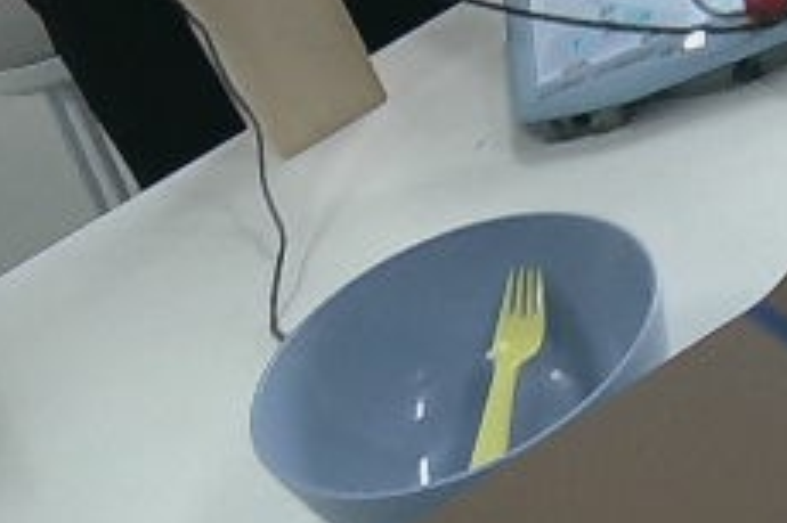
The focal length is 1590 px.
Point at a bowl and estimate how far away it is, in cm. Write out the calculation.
Position in the image: (371, 398)
Opposite edges: (274, 474), (631, 240)
Span in pixels = sqrt((631 - 274)^2 + (474 - 240)^2) = 427 px
Real span: about 19.1 cm
Depth = focal length * real span / span in pixels = 1590 * 19.1 / 427 = 71.1 cm
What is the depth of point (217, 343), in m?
0.98
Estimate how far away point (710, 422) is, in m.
0.58
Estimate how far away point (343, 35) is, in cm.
111.4
